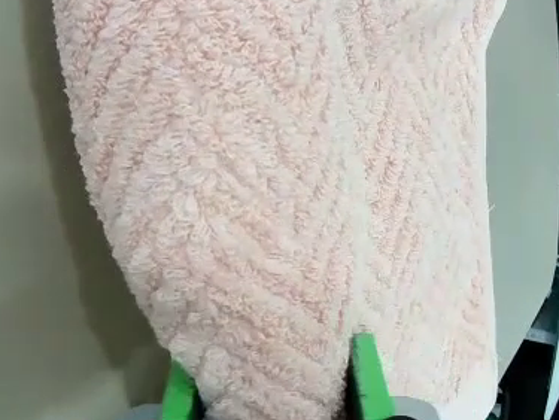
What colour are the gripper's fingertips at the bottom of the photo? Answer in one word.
Green

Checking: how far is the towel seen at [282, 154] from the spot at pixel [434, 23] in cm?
7.7 cm

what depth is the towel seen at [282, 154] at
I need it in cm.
12.4 cm

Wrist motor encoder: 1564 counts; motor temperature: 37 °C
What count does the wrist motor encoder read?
The wrist motor encoder reads 1564 counts.

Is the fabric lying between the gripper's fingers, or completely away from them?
Between the fingers

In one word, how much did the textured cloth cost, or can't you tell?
Unknown

